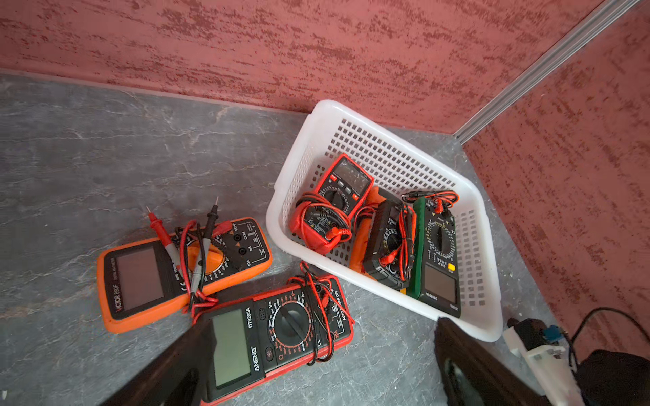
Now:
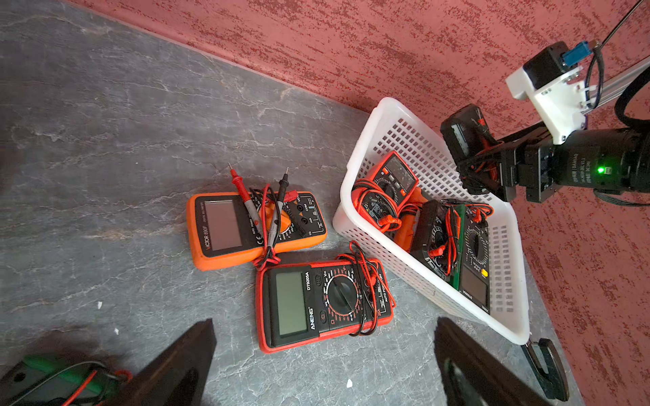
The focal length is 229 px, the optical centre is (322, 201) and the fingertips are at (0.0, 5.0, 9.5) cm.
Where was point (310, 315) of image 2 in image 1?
[254, 355]
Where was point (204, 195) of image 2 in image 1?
[117, 249]
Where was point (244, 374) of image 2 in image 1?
out of view
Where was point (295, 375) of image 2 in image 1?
out of view
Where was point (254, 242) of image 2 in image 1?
[178, 289]
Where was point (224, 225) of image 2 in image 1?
[141, 278]
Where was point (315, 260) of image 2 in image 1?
[264, 289]
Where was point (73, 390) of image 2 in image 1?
out of view
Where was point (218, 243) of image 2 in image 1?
[132, 301]
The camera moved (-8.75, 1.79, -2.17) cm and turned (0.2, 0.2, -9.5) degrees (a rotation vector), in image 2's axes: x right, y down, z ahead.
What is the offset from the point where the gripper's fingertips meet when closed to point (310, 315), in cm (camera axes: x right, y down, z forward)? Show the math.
In image 1: (254, 355)
Lens distortion: small
Corrected for the turn = (254, 355) rotated by (-0.2, -0.2, 9.5) degrees = (228, 343)
Parallax in x = 228 - 310 = -82 px
Pixels from centre = 228 - 322 = -94 px
Depth = (focal length × move right - pixels from centre × move ahead) / parallax = (229 × (-8.75) - (-94) × (-2.17)) / (-82) = (-2003.75 - 203.98) / (-82) = -2207.73 / (-82) = 26.9 cm
Right of the camera ≈ -1.3 cm
Down from the camera ≈ 12.5 cm
From the fingertips = (right, down, depth) - fingertips = (-1.3, 12.5, 26.9) - (0.0, 5.0, 9.5) = (-1.3, 7.5, 17.4) cm
Is that point where the fingertips would close? no
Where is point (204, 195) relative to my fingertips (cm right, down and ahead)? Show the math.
In image 1: (117, 249)
Lens distortion: small
Corrected for the turn = (117, 249) rotated by (-0.2, -0.2, 9.5) degrees = (110, 215)
Parallax in x = 110 - 204 = -94 px
Pixels from centre = 110 - 322 = -212 px
Depth = (focal length × move right - pixels from centre × move ahead) / parallax = (229 × (-8.75) - (-212) × (-2.17)) / (-94) = (-2003.75 - 460.04) / (-94) = -2463.79 / (-94) = 26.2 cm
Right of the camera = (x - centre x) × depth / focal length = (204 - 322) × 26.2 / 229 = -13.5 cm
Down from the camera = (y - centre y) × depth / focal length = (195 - 201) × 26.2 / 229 = -0.7 cm
From the fingertips = (right, down, depth) - fingertips = (-13.5, -0.7, 26.2) - (0.0, 5.0, 9.5) = (-13.5, -5.7, 16.7) cm
Is that point where the fingertips would close? no
